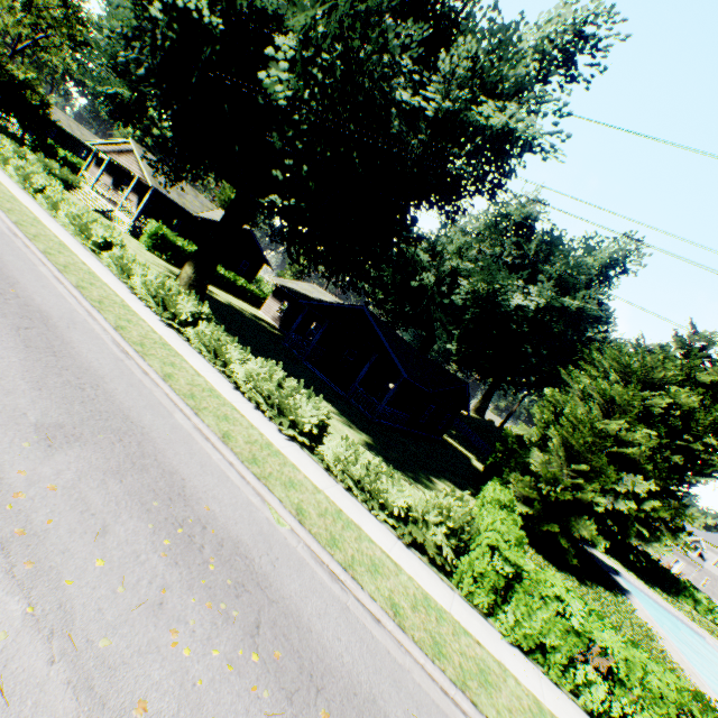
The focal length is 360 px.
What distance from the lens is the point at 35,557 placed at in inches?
156

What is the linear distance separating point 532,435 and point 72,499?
30.8 meters

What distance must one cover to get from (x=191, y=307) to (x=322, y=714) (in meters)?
13.6

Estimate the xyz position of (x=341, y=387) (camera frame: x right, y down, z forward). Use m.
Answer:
(-1.27, 2.09, 26.22)

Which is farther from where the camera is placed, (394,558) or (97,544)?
(394,558)

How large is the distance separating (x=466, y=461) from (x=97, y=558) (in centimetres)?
3175

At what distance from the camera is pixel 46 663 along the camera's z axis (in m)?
3.25

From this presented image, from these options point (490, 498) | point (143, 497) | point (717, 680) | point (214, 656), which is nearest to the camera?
point (214, 656)

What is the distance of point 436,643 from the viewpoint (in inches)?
266

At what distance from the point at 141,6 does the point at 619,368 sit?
26733 mm

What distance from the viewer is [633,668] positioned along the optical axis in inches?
301

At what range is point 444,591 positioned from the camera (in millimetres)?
8703

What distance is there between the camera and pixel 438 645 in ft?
22.0

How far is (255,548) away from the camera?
6.23 m

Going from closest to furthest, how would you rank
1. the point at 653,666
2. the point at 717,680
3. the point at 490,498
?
the point at 653,666 → the point at 490,498 → the point at 717,680

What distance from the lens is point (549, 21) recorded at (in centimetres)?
1545

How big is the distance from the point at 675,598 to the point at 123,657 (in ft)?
176

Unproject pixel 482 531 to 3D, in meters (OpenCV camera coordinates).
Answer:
(3.78, 5.25, 10.95)

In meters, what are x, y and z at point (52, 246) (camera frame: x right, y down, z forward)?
(-12.02, -4.42, 14.06)

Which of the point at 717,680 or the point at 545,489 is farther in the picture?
the point at 717,680

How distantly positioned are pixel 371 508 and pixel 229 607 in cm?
612

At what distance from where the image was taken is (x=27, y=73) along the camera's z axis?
34844 millimetres

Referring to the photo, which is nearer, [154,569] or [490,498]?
[154,569]
